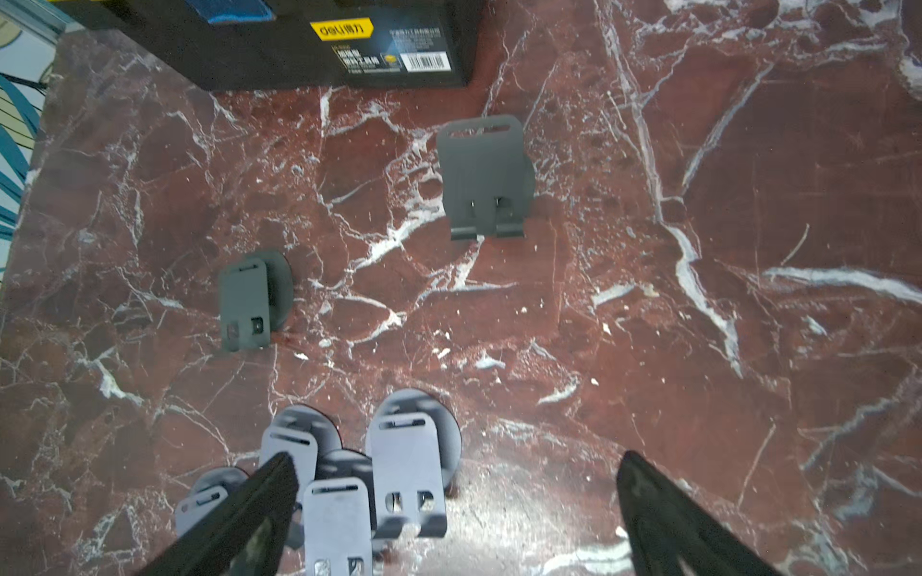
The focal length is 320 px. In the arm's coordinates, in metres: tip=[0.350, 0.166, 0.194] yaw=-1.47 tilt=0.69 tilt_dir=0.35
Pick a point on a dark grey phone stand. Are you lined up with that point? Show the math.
Dark grey phone stand: pixel (488, 171)
Spot straight below the gripper: (498, 394)
Error right in the picture ≈ 0.001 m
Error up in the picture ≈ 0.150 m
Picture right, in the arm's axes = (cos(yaw), sin(yaw)) = (cos(-1.47), sin(-1.47)) = (0.101, -0.995)
Picture up, in the arm's axes = (-sin(yaw), cos(yaw)) = (0.995, 0.101)
Move = error right * picture right + error up * picture up = 0.001 * (0.101, -0.995) + 0.150 * (0.995, 0.101) = (0.149, 0.014) m
Goal = tip + move = (0.350, 0.166) + (0.149, 0.014) = (0.499, 0.180) m
Distance to move = sqrt(0.149^2 + 0.014^2) = 0.150 m
Lined up (within 0.02 m)? 0.150 >= 0.02, so no
